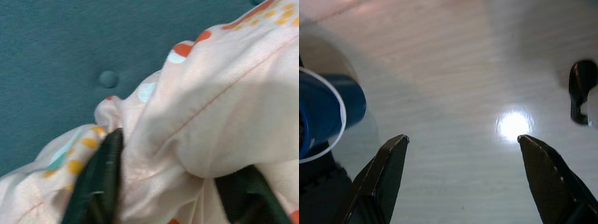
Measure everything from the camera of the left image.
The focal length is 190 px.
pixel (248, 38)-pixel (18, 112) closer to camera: pixel (248, 38)
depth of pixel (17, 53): 18.3 cm
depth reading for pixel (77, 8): 18.7 cm
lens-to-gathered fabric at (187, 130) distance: 7.0 cm
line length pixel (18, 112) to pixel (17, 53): 6.5 cm
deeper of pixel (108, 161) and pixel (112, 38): pixel (112, 38)
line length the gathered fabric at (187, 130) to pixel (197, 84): 2.0 cm
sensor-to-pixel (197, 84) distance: 7.8 cm
